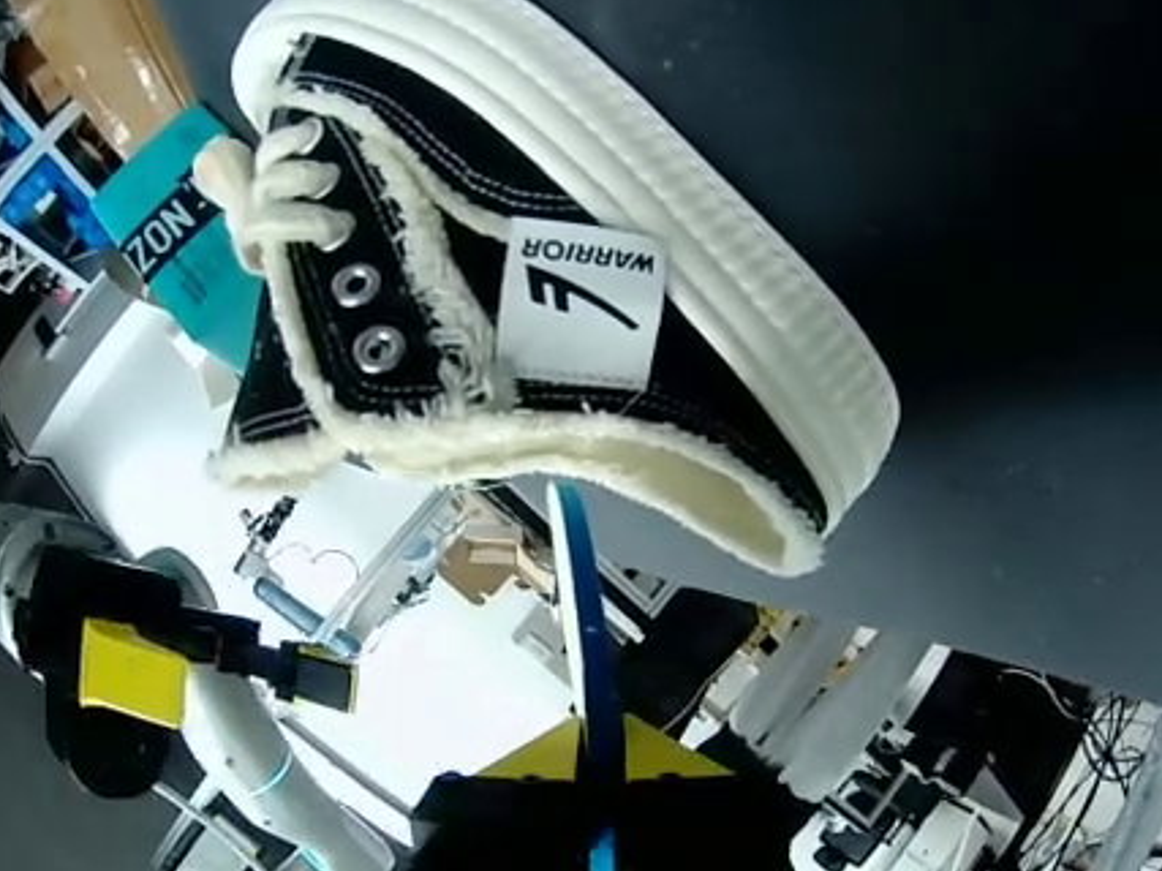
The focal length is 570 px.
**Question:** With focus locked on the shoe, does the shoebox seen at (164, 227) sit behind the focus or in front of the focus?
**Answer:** Behind the focus.

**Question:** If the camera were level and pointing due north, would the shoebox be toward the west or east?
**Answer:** West.

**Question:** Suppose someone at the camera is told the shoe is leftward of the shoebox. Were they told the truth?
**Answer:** No.

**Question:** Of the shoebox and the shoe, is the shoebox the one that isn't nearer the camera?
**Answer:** Yes.

